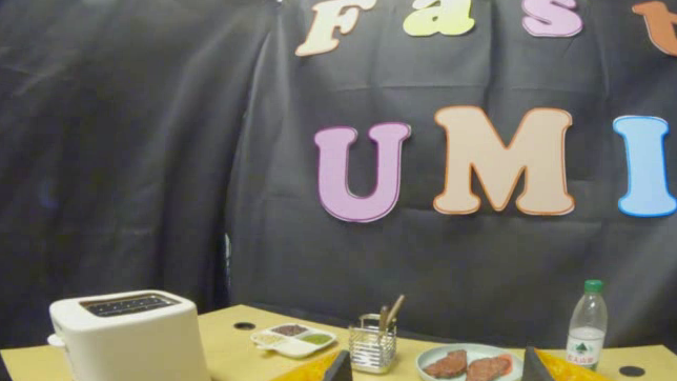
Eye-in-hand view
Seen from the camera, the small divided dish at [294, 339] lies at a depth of 27.8in.
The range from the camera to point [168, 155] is 37.5in.
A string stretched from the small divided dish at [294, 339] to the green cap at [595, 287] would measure 24.5in.
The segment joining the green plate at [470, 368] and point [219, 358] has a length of 19.8in.
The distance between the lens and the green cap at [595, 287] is 15.8in.
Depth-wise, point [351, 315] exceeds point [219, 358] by 13.5in.
